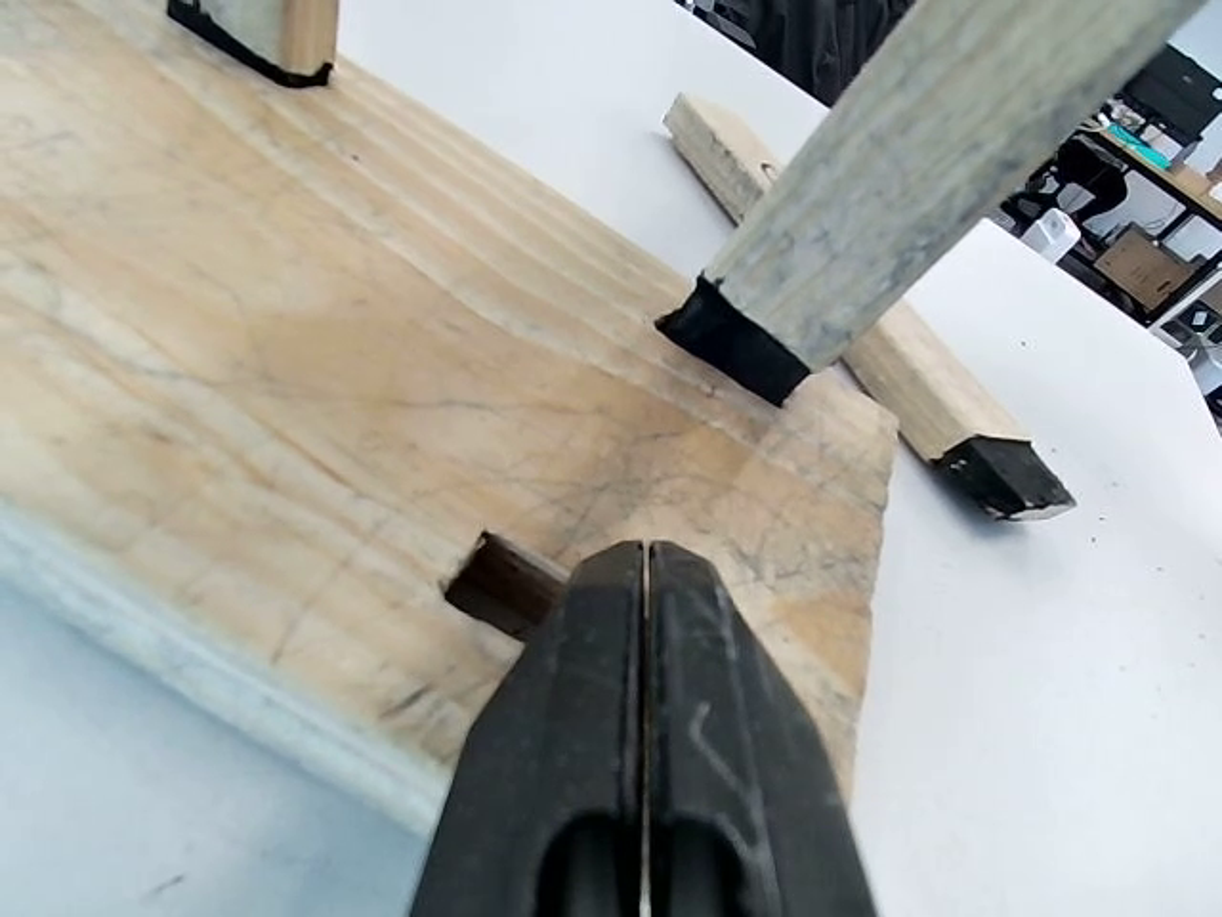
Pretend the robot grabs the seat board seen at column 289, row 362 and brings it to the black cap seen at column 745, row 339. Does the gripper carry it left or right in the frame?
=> right
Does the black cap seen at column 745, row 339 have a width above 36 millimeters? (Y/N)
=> N
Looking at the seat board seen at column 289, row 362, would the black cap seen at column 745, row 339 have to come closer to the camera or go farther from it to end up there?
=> closer
